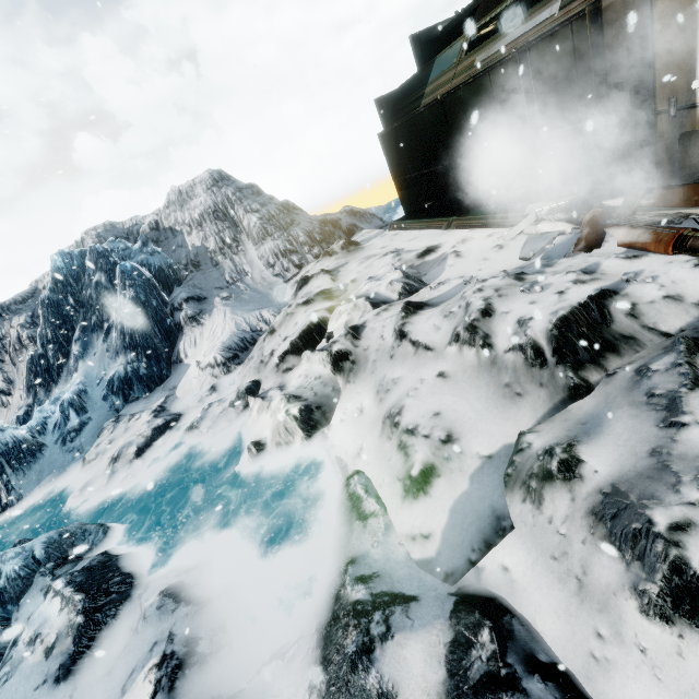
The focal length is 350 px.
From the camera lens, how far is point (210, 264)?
14.0 meters

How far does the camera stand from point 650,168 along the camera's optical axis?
17.9ft

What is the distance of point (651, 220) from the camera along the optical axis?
4957 mm

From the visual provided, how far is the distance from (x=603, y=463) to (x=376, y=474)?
241 centimetres

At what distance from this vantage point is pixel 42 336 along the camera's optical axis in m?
12.7

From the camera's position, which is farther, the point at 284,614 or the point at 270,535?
the point at 270,535

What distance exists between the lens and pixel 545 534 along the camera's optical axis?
288 centimetres

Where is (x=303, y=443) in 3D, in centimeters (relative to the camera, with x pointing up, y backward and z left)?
(-154, -569, 76)

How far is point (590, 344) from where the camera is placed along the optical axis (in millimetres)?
3600

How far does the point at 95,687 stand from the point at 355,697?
3134 millimetres

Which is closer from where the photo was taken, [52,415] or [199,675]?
[199,675]

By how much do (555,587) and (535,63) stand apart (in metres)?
7.60

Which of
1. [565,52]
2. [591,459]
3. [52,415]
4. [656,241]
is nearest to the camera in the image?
[591,459]

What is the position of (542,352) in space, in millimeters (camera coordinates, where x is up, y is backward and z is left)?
(-29, -3688, -2034)

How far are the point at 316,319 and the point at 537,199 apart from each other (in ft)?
17.4

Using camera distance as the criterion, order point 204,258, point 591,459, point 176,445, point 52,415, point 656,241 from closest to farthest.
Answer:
point 591,459, point 656,241, point 176,445, point 52,415, point 204,258

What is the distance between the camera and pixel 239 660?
11.3 feet

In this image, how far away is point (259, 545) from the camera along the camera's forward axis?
4.65 m

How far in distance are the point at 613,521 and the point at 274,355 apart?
271 inches

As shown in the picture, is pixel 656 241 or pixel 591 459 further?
pixel 656 241

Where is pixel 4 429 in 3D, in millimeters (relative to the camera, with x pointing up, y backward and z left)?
(-2105, -9164, 9035)

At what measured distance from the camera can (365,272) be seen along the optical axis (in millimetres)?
9375

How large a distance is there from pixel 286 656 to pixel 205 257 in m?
13.9
